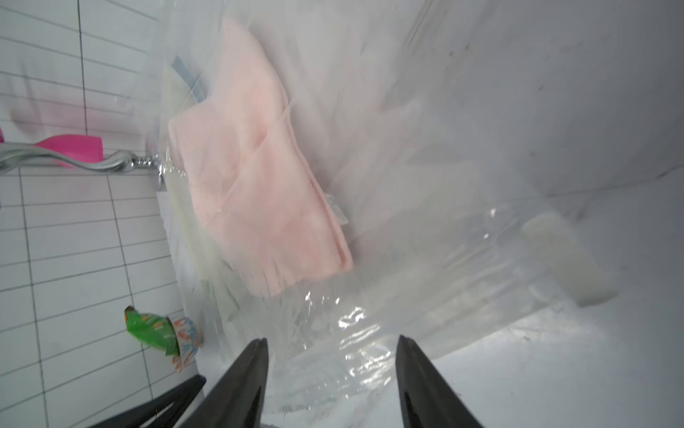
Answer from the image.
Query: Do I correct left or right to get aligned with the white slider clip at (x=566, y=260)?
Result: right
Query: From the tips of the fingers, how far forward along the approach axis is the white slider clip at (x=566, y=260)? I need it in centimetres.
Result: approx. 4.1 centimetres
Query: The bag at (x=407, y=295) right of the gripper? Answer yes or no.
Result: yes
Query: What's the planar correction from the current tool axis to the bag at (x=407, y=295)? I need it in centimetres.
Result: right 5.7 centimetres; down 5.3 centimetres
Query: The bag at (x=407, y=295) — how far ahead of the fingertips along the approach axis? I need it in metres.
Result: approx. 0.083 metres
